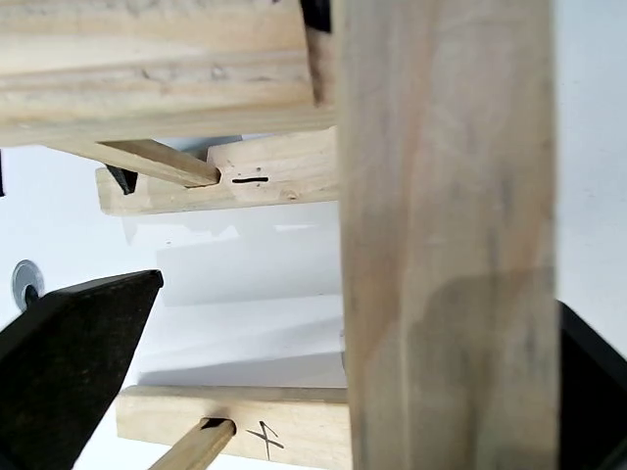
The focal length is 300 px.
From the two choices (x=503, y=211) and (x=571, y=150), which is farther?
(x=571, y=150)

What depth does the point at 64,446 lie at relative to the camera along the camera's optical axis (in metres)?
0.061

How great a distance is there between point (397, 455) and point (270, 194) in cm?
14.5

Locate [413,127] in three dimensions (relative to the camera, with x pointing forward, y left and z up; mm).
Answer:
(32, -11, 14)

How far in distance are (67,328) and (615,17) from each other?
0.828 ft

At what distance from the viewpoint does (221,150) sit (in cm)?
18.6

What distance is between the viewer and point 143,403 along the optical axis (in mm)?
162

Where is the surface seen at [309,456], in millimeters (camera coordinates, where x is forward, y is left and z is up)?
(163, 2, -110)

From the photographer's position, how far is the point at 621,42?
0.458ft

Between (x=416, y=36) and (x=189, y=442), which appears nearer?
(x=416, y=36)

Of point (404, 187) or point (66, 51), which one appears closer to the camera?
point (404, 187)

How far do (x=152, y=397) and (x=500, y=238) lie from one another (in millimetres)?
184

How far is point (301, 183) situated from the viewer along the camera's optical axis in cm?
17.2

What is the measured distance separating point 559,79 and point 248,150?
0.552 ft

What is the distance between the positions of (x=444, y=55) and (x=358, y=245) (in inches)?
0.84

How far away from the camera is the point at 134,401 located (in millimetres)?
164

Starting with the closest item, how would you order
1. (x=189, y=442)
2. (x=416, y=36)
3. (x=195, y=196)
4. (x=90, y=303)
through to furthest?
(x=416, y=36) → (x=90, y=303) → (x=189, y=442) → (x=195, y=196)

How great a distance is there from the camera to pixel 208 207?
0.633 feet

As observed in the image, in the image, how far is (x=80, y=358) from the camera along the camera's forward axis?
0.215 feet

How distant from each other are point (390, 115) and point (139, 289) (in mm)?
80

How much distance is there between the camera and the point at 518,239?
0.031m

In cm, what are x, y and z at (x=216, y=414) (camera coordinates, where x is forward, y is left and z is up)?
(15.5, 5.0, -8.2)

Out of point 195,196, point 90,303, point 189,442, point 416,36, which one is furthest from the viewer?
point 195,196
